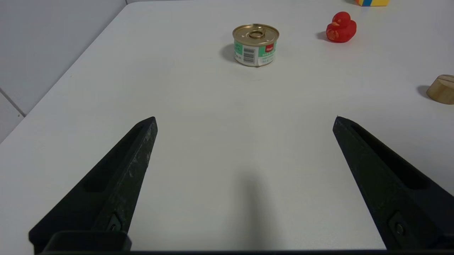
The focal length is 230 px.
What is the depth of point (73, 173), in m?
0.224
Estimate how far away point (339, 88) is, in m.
0.299
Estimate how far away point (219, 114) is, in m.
0.273
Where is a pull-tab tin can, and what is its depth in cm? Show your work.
Position in the image: (255, 44)
Edges: (234, 45), (276, 45)
Size in pixels = 276 - 234 = 42 px
Physical size ≈ 6.0 cm
Depth = focal length * physical size / size in pixels = 230 * 6.0 / 42 = 32.9 cm
